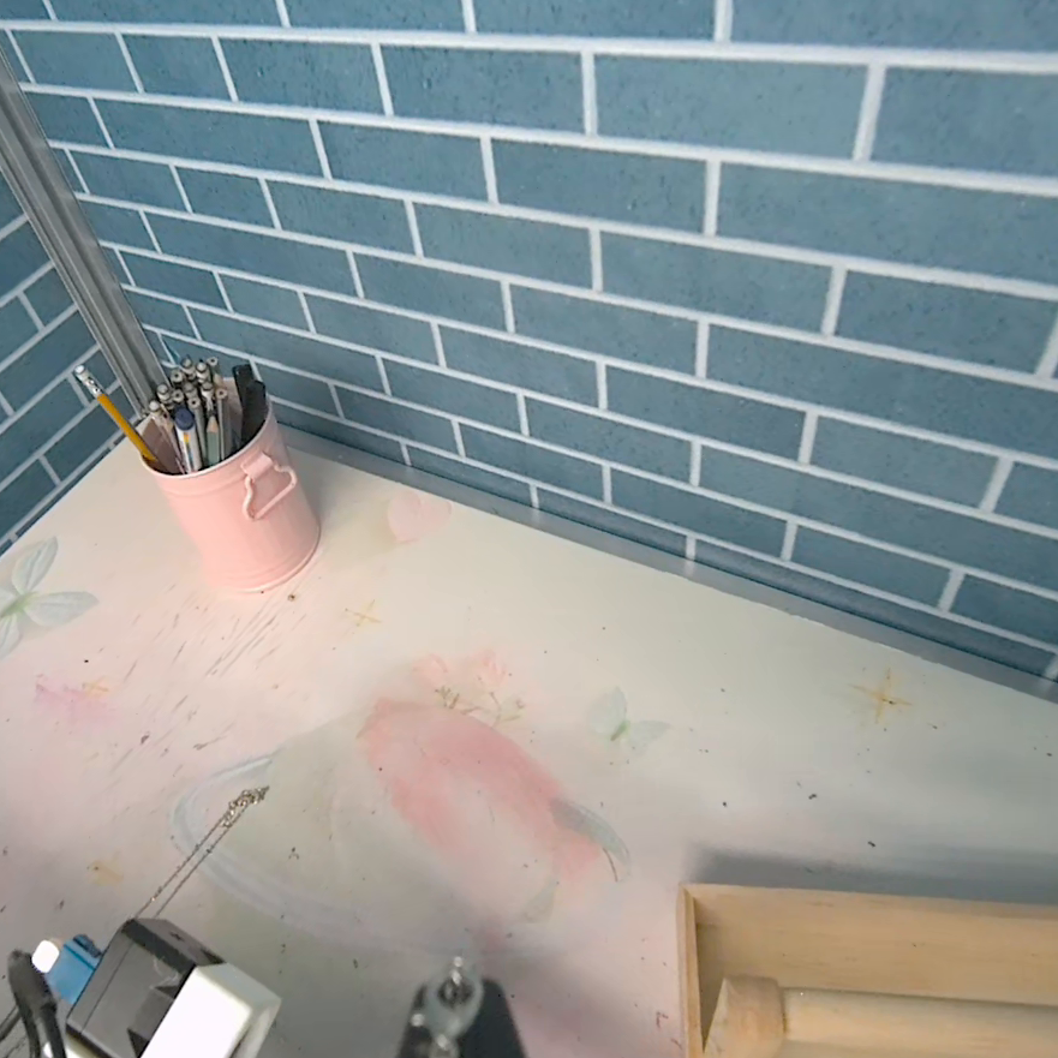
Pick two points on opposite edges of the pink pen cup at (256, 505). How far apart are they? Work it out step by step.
True span ≈ 8.4 cm
Endpoints: (191, 539), (300, 483)
Apparent span = √((300 − 191)² + (539 − 483)²) = 123 px
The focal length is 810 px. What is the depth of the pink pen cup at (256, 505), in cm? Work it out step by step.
Distance from the camera = focal length × true span / apparent span = 810 × 8.4 / 123 = 55.3 cm
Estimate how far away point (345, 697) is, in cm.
54.0
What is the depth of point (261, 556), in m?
0.586
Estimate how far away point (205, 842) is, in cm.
49.1
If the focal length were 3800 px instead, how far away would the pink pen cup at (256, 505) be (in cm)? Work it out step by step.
Distance from the camera = focal length × true span / apparent span = 3800 × 8.4 / 123 = 259.5 cm
